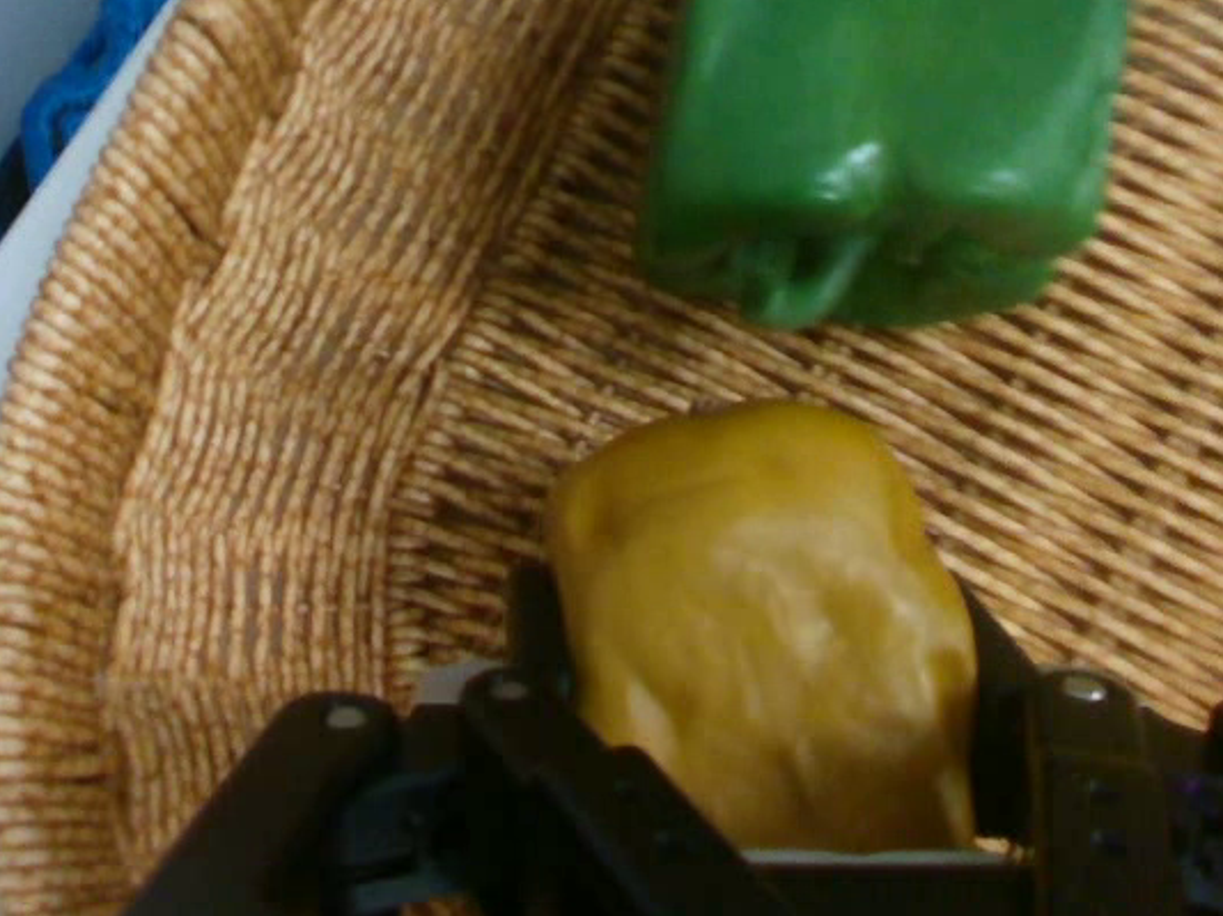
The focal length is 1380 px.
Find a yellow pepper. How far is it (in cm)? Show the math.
Location: (733, 529)
Endpoints: (578, 680), (965, 603)
Apparent size = √((965 − 578)² + (680 − 603)²) = 395 px
True size ≈ 4.4 cm
Distance = focal length × true size ÷ apparent size = 1380 × 4.4 ÷ 395 = 15.4 cm
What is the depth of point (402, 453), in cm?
24.2
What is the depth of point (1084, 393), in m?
0.243
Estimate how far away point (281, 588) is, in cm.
23.0
